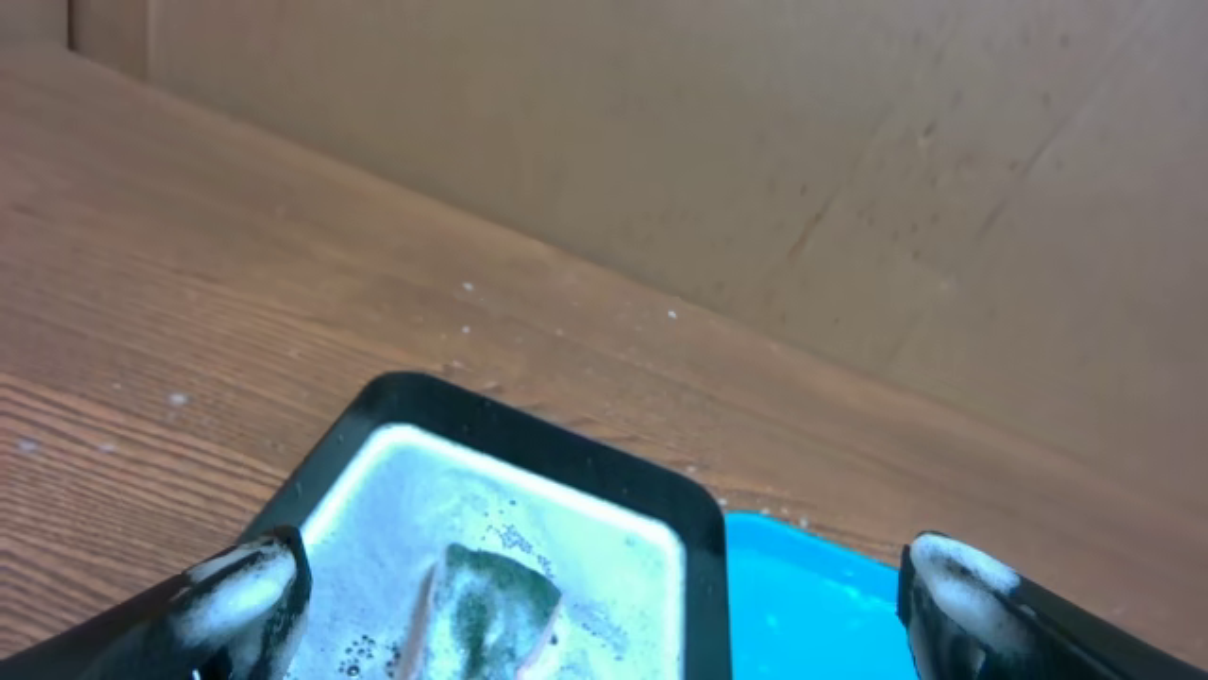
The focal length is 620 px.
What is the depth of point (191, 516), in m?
0.250
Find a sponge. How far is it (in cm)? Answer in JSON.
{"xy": [487, 603], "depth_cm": 23.3}
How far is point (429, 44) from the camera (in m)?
0.548
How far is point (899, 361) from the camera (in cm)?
64.4
